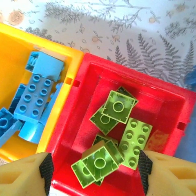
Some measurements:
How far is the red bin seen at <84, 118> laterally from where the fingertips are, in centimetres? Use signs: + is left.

1.4

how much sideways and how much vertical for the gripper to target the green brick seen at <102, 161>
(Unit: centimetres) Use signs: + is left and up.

-1.0, -7.4

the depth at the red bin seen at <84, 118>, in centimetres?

24.2

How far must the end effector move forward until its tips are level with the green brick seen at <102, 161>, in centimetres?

6.7

